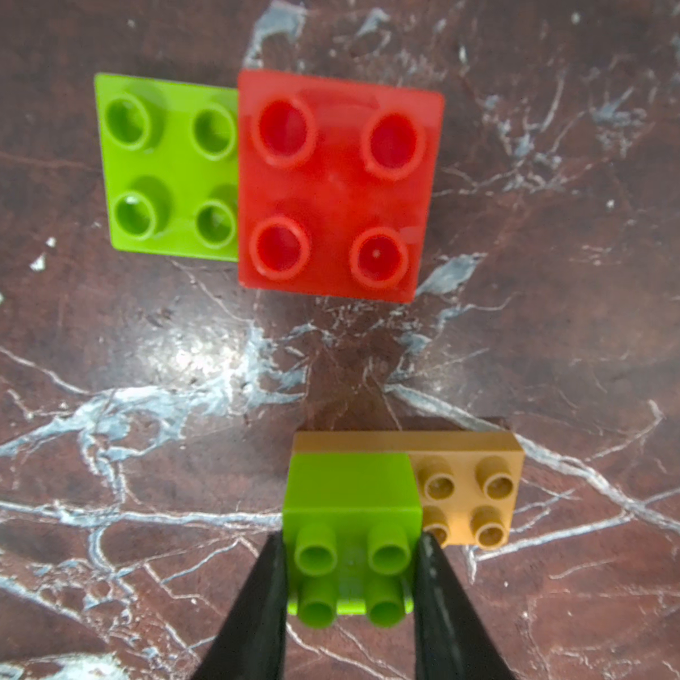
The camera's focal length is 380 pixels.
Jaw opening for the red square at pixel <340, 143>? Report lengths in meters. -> Approx. 0.031 m
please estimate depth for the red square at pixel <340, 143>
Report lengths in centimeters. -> Approx. 6.0 cm
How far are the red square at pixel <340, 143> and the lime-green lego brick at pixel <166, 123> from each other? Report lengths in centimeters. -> Approx. 3.9 cm
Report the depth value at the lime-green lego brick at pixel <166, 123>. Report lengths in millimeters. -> Approx. 75 mm
